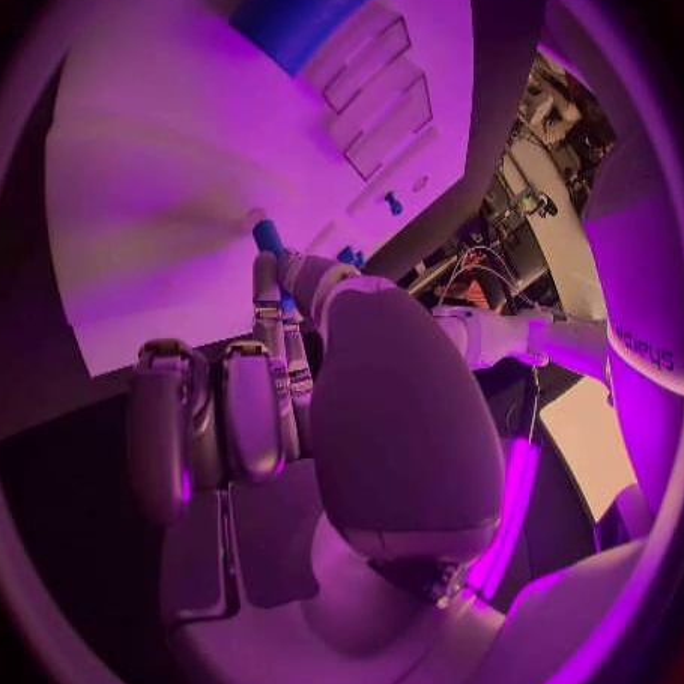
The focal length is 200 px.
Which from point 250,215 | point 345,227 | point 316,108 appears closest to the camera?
point 316,108

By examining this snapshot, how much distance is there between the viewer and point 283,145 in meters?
0.097

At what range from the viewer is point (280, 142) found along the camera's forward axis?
9.5cm

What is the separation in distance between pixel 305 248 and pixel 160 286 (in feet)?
0.482

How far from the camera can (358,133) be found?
9.8 cm

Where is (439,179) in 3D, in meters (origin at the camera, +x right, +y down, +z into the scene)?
(0.138, -0.179, 0.230)

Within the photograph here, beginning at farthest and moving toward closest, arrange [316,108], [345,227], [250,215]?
[345,227]
[250,215]
[316,108]

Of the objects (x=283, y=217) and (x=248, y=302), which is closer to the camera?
(x=283, y=217)

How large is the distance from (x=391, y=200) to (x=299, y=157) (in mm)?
118

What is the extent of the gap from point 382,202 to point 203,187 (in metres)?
0.182

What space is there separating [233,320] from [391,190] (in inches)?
9.25

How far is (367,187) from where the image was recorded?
0.587 ft

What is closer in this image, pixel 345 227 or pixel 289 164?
pixel 289 164

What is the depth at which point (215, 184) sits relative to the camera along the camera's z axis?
9.1 centimetres

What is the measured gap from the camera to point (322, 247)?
0.225 m

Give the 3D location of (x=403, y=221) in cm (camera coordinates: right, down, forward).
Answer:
(9.8, -15.1, 29.2)

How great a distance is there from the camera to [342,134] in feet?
0.328

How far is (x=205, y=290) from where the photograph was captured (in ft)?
0.529

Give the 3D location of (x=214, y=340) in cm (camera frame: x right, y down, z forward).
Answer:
(-18.5, -0.1, 25.9)

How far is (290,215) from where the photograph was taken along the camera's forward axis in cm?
15.5

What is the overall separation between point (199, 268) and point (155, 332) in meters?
0.088
